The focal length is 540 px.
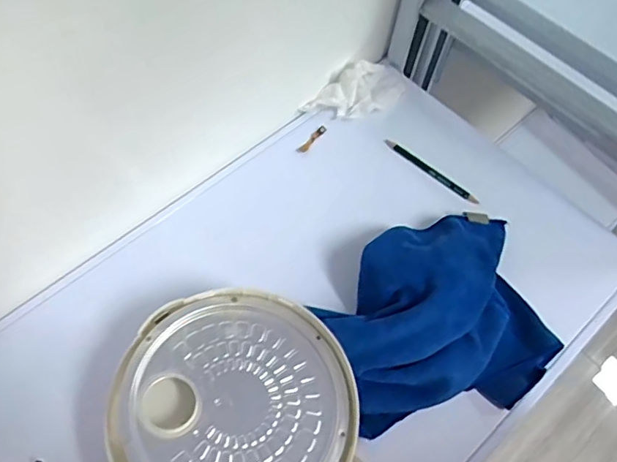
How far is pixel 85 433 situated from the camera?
480mm

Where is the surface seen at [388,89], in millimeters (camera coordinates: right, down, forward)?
(102, -181, 694)

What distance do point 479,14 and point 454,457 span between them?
0.53 meters

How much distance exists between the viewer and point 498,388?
515 millimetres

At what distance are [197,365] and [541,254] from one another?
1.651 ft

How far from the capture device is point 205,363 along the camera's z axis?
1.522 feet

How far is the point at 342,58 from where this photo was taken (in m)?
0.74

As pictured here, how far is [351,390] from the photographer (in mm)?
458

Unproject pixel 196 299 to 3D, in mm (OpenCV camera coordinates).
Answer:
(-103, 63, 489)

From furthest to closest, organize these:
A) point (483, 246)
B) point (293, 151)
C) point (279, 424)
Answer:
point (293, 151), point (483, 246), point (279, 424)

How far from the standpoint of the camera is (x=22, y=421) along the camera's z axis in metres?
0.48

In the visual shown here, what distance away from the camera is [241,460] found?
0.43 metres

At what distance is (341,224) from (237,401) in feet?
0.80

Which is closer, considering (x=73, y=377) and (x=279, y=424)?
(x=279, y=424)

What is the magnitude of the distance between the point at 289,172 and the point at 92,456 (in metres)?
0.35

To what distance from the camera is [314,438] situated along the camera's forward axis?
1.464ft

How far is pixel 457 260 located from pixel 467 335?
0.245ft

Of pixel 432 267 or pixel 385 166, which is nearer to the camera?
pixel 432 267

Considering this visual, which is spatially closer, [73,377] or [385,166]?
[73,377]

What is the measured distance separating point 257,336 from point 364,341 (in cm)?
9.7

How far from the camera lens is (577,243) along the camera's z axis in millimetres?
678

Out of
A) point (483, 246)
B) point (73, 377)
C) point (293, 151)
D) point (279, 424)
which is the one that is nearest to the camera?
point (279, 424)

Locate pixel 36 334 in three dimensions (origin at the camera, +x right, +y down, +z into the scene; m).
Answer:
(-0.269, 0.102, 0.522)
